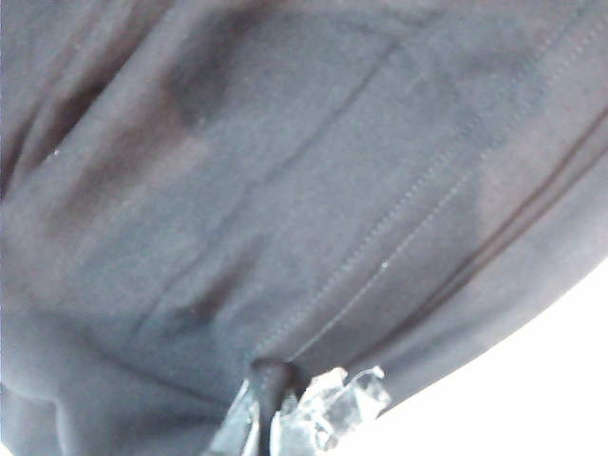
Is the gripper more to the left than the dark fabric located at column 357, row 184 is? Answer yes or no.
Yes.
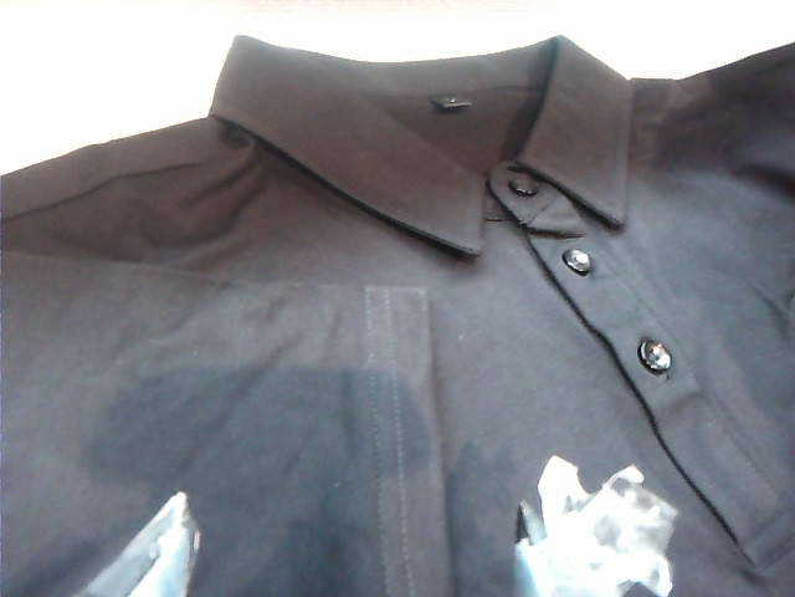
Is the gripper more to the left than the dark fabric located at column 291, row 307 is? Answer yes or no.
No.
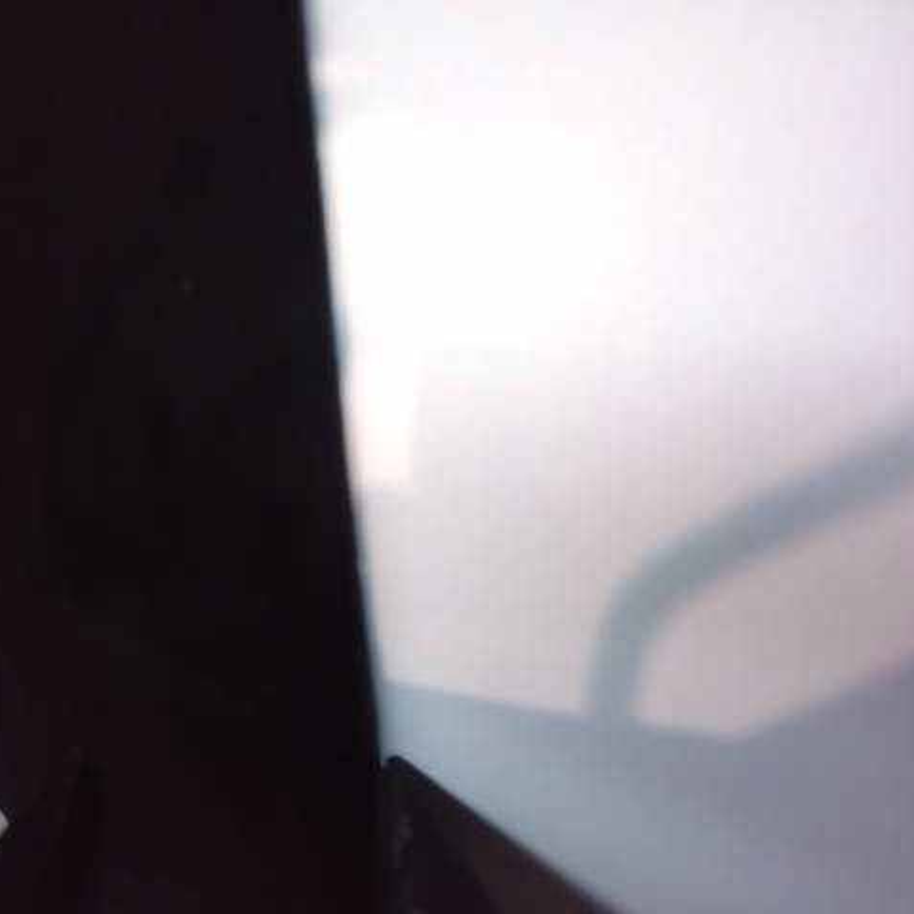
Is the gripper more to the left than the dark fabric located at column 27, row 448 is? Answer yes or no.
No.
